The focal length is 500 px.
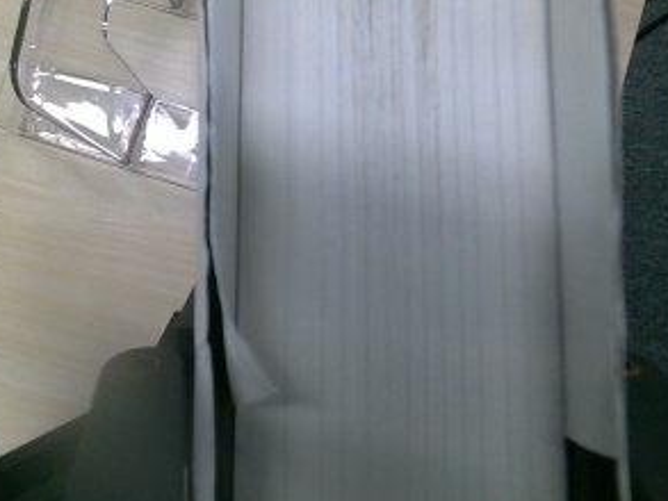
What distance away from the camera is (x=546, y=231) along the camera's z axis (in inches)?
2.85

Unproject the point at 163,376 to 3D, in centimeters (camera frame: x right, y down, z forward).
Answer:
(-2.4, 1.8, 6.8)

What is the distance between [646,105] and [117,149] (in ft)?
3.332

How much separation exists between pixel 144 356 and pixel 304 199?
0.034 metres

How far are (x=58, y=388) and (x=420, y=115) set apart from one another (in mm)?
300

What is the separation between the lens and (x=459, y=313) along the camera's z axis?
72 mm

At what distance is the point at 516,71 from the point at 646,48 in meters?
1.128

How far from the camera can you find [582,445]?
0.224 ft

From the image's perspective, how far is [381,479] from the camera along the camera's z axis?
71mm

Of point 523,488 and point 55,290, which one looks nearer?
point 523,488

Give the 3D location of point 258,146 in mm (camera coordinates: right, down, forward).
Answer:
(-11, -15, 71)

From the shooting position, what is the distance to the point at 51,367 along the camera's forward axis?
0.290m

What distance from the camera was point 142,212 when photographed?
29.3 cm

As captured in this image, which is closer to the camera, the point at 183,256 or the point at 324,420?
the point at 324,420

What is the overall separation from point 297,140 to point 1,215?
298mm

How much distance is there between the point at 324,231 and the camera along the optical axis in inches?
2.82

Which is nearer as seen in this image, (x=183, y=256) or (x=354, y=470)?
(x=354, y=470)

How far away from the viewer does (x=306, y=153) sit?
0.236 ft

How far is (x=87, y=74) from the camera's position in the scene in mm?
295

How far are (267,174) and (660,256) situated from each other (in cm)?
108.8

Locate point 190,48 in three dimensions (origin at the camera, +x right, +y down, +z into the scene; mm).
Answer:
(-88, -123, 297)
